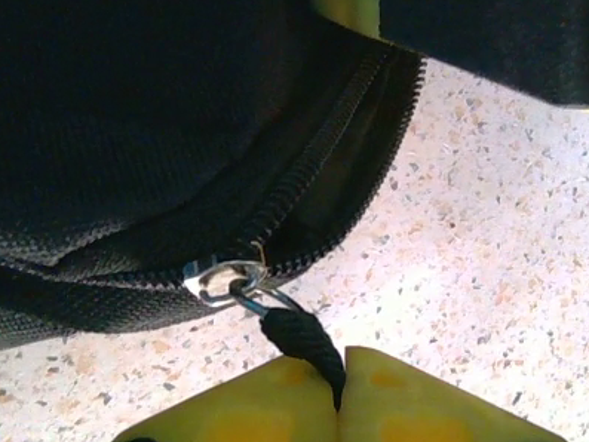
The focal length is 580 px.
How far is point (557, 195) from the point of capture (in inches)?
8.55

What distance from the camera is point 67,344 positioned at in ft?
0.534

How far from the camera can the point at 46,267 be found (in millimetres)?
98

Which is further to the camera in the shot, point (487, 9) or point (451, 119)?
point (451, 119)

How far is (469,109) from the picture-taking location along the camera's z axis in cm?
20.1

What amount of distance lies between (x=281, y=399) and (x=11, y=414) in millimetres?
114

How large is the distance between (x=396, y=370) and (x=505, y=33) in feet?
0.160

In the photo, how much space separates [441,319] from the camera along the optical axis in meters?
0.203

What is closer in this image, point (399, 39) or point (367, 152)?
point (399, 39)

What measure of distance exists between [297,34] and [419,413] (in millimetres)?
93

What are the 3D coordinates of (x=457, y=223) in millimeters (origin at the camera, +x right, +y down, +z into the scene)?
(58, 1, 203)

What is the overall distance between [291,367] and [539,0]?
0.060m

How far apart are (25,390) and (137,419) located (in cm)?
3.1

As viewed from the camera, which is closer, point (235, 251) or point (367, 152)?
point (235, 251)

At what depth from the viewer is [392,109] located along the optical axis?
0.128 m

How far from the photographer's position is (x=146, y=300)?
116mm

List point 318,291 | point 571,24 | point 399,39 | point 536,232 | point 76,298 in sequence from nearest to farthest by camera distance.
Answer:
point 571,24 < point 399,39 < point 76,298 < point 318,291 < point 536,232

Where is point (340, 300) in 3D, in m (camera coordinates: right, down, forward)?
(0.015, 0.025, 0.189)

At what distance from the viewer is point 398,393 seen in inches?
3.00

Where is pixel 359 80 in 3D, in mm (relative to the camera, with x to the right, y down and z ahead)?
(14, -31, 124)

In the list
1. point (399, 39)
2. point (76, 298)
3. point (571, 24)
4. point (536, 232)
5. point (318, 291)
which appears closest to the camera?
point (571, 24)

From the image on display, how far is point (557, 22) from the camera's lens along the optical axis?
0.068 meters

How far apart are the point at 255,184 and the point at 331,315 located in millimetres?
90
